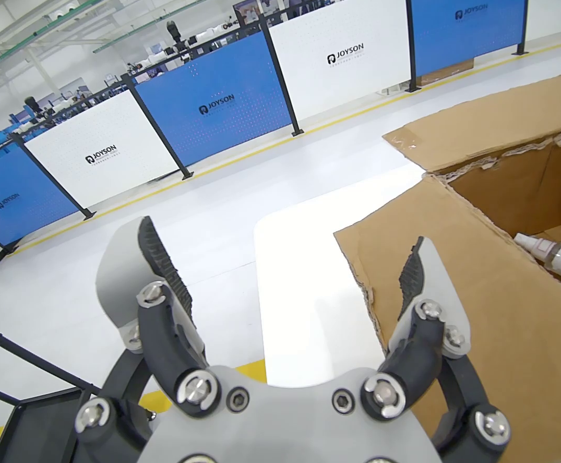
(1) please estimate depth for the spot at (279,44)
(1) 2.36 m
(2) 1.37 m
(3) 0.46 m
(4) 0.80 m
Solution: (1) 2.36 m
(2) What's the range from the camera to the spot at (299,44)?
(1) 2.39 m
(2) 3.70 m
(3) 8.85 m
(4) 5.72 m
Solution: (1) 2.39 m
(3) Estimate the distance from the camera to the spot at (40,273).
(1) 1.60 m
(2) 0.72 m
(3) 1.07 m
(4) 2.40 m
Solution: (4) 2.40 m
